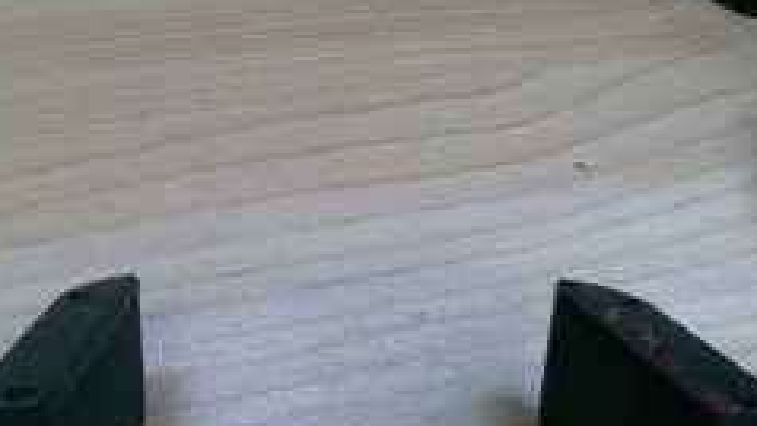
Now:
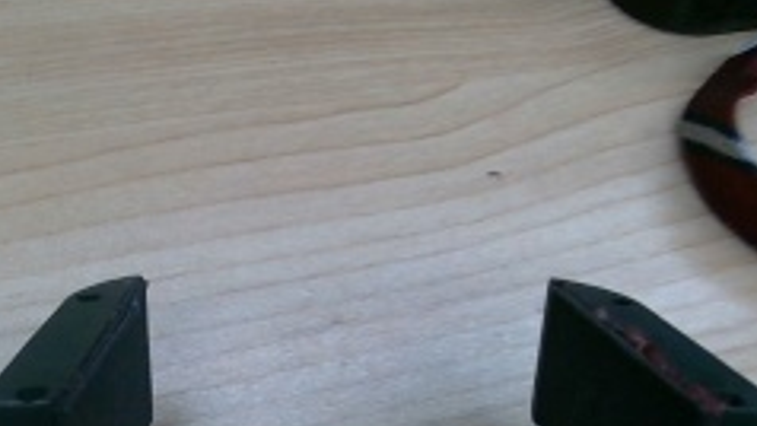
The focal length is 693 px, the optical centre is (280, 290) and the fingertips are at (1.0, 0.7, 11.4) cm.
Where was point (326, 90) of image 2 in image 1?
[400, 78]
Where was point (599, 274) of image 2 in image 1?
[698, 272]
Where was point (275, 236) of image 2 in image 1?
[353, 229]
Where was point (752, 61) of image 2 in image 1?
out of view
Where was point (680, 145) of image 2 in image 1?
out of view
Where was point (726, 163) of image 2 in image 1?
out of view
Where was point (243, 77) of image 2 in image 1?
[313, 65]
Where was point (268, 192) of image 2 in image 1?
[345, 183]
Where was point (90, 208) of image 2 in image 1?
[160, 199]
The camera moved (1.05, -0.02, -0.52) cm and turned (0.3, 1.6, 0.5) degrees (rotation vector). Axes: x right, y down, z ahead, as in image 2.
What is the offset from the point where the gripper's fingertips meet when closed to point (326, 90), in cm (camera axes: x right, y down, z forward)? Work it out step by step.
Same point in image 1: (400, 78)
Lens distortion: small
Without the rotation = (400, 78) rotated by (-0.3, -1.6, -0.5) degrees = (378, 82)
Parallax in x = 378 - 326 = 52 px
Pixels from centre = 378 - 280 = 98 px
Depth = (focal length * move right - pixels from centre * move ahead) / parallax = (693 * 1.05 - 98 * (-0.52)) / 52 = (727.65 - (-50.96)) / 52 = 778.61 / 52 = 15.0 cm
Right of the camera = (x - centre x) * depth / focal length = (326 - 280) * 15.0 / 693 = 1.0 cm
Down from the camera = (y - centre y) * depth / focal length = (90 - 290) * 15.0 / 693 = -4.3 cm
From the fingertips = (right, down, depth) - fingertips = (1.0, -4.3, 15.0) - (1.0, 0.7, 11.4) = (0.0, -5.0, 3.6) cm
Is that point where the fingertips would close? no
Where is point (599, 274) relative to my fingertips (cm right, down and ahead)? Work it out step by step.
Same point in image 1: (698, 272)
Lens distortion: small
Without the rotation = (698, 272) rotated by (-0.3, -1.6, -0.5) degrees = (672, 272)
Parallax in x = 672 - 599 = 73 px
Pixels from centre = 672 - 280 = 392 px
Depth = (focal length * move right - pixels from centre * move ahead) / parallax = (693 * 1.05 - 392 * (-0.52)) / 73 = (727.65 - (-203.84)) / 73 = 931.49 / 73 = 12.8 cm
Right of the camera = (x - centre x) * depth / focal length = (599 - 280) * 12.8 / 693 = 5.9 cm
Down from the camera = (y - centre y) * depth / focal length = (274 - 290) * 12.8 / 693 = -0.3 cm
From the fingertips = (right, down, depth) - fingertips = (5.9, -0.3, 12.8) - (1.0, 0.7, 11.4) = (4.9, -1.0, 1.4) cm
Is that point where the fingertips would close? no
